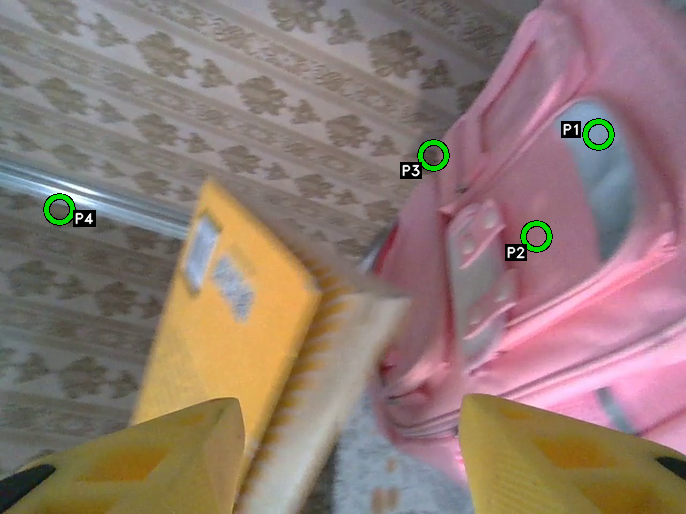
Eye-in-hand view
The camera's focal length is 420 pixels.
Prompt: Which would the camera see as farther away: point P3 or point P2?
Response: point P3

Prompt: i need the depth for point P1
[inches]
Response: 8.6

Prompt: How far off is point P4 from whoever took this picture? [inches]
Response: 30.4

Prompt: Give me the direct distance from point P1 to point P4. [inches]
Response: 34.2

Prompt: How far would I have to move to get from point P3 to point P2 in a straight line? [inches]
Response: 17.6

